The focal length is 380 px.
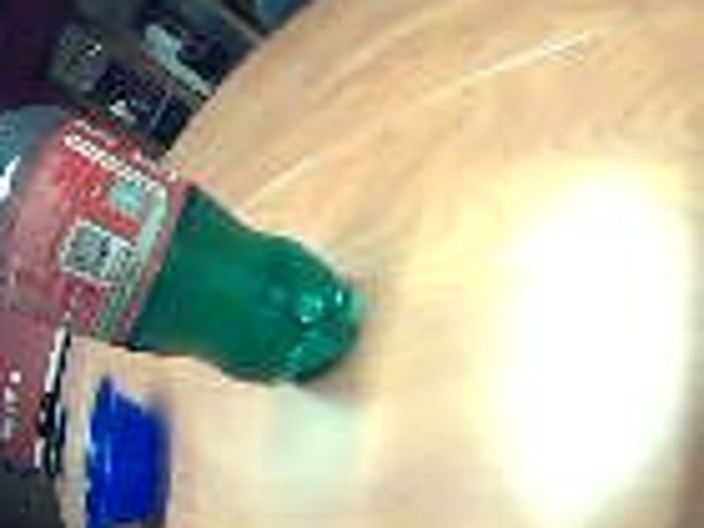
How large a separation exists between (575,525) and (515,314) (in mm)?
65

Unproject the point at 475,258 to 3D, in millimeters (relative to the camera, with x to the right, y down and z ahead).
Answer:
(43, -3, 131)

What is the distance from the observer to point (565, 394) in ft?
0.281

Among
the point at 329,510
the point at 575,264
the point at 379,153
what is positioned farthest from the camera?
the point at 379,153

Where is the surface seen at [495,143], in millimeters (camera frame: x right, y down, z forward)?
(57, -53, 151)

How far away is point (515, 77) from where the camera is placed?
16.5cm

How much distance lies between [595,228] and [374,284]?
0.096m

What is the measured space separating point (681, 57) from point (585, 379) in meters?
0.129

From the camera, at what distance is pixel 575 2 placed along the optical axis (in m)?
0.165

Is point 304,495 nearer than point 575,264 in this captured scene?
No

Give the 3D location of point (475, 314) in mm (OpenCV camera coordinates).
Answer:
(40, 16, 121)

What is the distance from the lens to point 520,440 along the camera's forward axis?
90 millimetres

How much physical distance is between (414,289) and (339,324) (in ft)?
0.120

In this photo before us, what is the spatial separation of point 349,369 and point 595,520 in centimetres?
11.1

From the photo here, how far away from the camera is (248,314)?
0.495ft

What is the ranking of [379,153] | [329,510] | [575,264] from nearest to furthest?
1. [575,264]
2. [329,510]
3. [379,153]

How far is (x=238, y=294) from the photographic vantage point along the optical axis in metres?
0.148

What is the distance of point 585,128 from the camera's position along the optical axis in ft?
0.391

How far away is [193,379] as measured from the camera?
29.4cm

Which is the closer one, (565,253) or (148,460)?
(565,253)

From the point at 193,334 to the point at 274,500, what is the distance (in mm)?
88

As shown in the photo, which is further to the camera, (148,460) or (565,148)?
(148,460)

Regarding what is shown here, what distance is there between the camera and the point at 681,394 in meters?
0.062
